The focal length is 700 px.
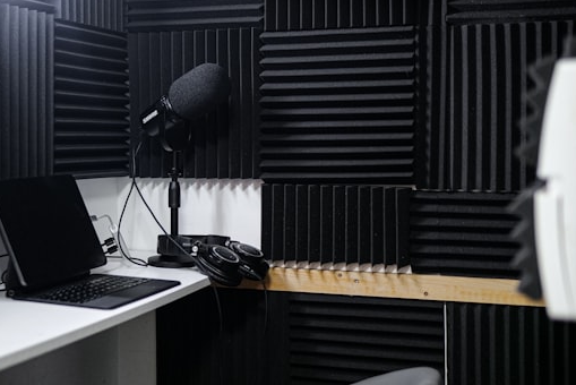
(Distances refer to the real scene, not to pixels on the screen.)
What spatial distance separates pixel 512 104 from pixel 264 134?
927mm

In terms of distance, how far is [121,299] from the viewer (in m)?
2.04

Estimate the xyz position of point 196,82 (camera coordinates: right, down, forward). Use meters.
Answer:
(-0.32, -0.39, 2.48)

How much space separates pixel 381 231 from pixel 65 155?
3.87 feet

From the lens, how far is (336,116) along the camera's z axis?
8.63 ft

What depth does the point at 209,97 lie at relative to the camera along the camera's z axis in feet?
8.17

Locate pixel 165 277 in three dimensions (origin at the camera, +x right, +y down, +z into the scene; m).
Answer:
(-0.41, 0.29, 2.40)

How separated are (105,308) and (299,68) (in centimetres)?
120

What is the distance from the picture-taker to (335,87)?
2608 millimetres

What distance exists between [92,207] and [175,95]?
60 centimetres

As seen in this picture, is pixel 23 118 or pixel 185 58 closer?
pixel 23 118

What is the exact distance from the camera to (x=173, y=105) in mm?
2506

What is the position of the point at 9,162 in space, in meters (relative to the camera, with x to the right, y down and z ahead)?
(-0.89, -0.10, 2.28)

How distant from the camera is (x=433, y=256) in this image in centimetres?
255

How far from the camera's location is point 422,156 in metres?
2.55

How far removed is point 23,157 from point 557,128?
6.31ft

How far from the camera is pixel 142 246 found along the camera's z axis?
2946mm

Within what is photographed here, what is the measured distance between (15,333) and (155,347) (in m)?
1.27

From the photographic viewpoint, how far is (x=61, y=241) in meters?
2.29

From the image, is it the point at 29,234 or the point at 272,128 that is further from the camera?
the point at 272,128
